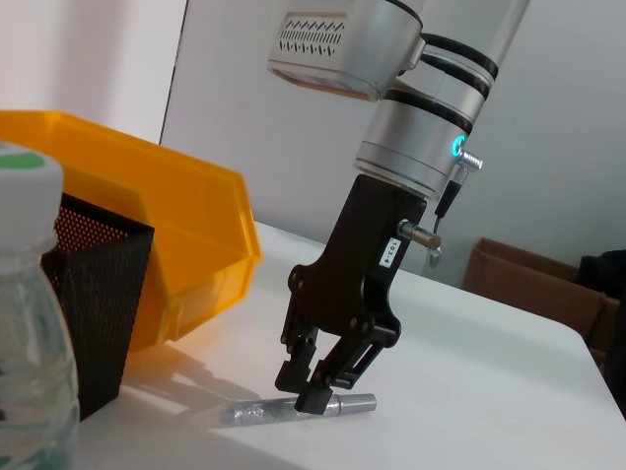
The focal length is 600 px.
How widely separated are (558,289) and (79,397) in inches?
85.18

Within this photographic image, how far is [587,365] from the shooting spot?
24.44 inches

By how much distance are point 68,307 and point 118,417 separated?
0.09m

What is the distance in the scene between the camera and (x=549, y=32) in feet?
7.39

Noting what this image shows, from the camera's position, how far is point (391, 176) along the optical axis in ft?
1.06

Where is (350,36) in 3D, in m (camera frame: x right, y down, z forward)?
(0.019, -0.099, 0.302)

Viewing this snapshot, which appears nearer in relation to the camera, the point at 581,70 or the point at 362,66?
the point at 362,66

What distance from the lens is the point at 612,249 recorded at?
2.45 metres

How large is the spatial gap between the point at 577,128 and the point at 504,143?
26.9cm

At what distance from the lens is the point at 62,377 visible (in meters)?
0.15

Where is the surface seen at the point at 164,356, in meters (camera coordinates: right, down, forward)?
(-0.103, 0.084, 0.417)

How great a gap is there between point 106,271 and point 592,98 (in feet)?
7.78

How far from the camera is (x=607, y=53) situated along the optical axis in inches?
88.59

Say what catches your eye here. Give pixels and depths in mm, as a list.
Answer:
- stick (254, 414): 369 mm

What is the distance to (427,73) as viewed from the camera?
316 millimetres

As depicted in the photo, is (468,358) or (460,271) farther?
(460,271)

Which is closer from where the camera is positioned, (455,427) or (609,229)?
(455,427)

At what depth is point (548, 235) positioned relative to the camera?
2.46 metres
